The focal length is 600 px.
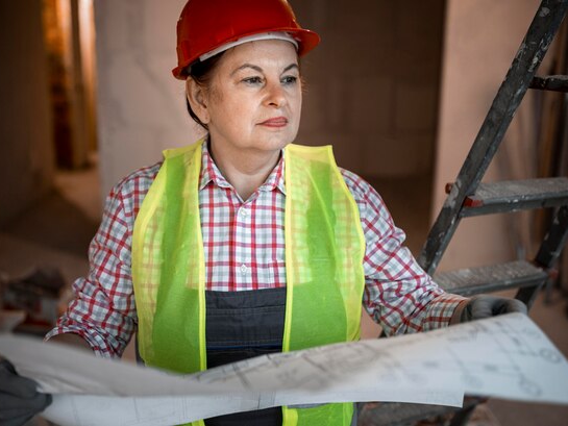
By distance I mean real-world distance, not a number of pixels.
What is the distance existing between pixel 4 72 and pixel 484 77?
14.6 feet

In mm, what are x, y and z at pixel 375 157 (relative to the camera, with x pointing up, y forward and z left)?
(692, 7512, -1148)

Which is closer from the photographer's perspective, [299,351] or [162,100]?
[299,351]

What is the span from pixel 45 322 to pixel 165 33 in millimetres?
1824

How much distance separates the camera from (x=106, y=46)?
369 centimetres

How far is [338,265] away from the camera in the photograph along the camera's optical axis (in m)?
1.39

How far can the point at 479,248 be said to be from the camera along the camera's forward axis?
403cm

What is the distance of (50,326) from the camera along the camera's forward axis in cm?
322

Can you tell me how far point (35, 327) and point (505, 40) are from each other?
3.19 meters

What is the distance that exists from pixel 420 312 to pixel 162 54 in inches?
108

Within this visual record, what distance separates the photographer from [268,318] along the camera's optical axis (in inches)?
53.6

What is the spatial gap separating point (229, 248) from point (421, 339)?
0.51 meters

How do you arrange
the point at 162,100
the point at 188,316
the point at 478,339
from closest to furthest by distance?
1. the point at 478,339
2. the point at 188,316
3. the point at 162,100

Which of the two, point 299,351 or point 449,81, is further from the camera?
point 449,81

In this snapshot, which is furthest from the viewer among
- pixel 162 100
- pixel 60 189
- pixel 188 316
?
pixel 60 189

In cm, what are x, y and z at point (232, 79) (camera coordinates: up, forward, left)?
(31, 137, 12)

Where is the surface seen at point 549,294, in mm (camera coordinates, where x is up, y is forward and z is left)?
(-538, 3993, -1757)

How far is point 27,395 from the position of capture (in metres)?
1.04

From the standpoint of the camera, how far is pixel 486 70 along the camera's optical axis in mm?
3699

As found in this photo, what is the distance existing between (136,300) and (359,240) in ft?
1.79

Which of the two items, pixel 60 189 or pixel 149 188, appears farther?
pixel 60 189

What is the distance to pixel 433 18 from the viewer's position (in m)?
7.25

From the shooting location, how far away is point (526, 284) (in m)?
1.91
